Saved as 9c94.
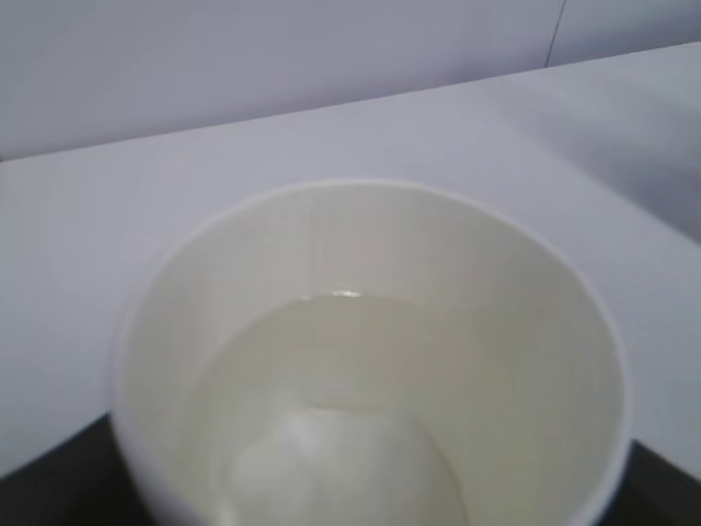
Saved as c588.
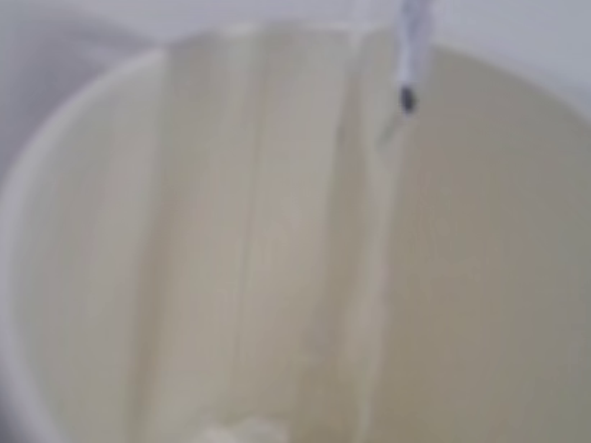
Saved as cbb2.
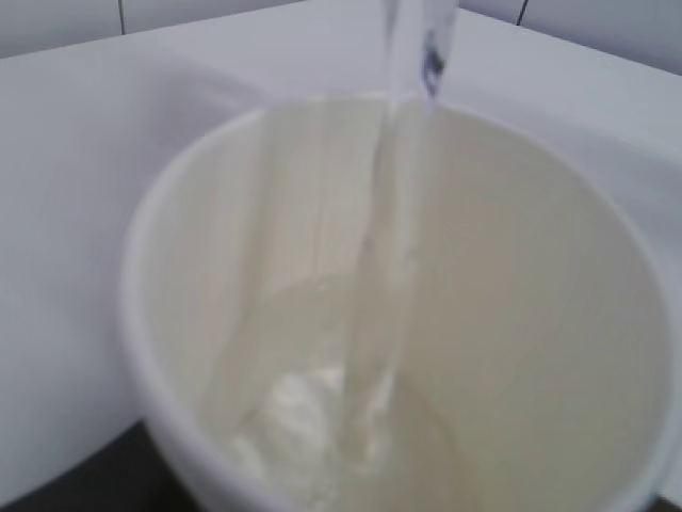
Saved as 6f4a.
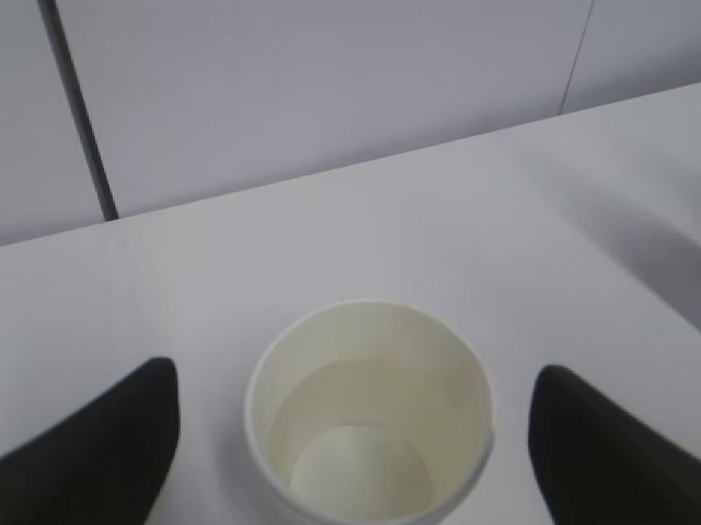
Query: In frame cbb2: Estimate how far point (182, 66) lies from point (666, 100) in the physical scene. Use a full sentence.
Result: Point (666, 100) and point (182, 66) sit about 15.2in from each other.
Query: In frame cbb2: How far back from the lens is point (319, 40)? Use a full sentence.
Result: Judging by eye, point (319, 40) is 17.0in from the camera.
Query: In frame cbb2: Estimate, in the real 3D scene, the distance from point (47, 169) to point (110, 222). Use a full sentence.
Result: A straight line from point (47, 169) to point (110, 222) would be 2.0in long.
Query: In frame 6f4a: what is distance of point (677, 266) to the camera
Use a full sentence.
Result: The camera is separated from point (677, 266) by 13.0in.
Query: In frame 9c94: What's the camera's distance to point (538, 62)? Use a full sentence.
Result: Measured from the camera, point (538, 62) is 16.4in away.
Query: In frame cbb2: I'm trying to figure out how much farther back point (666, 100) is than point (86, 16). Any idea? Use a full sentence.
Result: Measured from the camera, point (666, 100) sits behind point (86, 16) by 3.3in.
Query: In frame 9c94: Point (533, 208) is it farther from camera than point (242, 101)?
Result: No.
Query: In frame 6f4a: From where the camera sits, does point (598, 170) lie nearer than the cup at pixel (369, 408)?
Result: No.
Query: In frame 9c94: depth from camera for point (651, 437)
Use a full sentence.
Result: Point (651, 437) has a depth from the camera of 6.5in.
